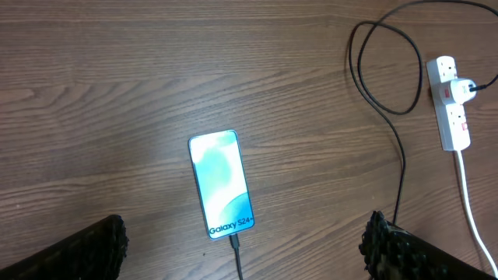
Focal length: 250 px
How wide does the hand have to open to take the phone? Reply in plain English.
0.072 m
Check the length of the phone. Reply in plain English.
Looks like 0.157 m.
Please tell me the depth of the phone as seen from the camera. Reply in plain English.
The camera is 0.389 m from the phone.
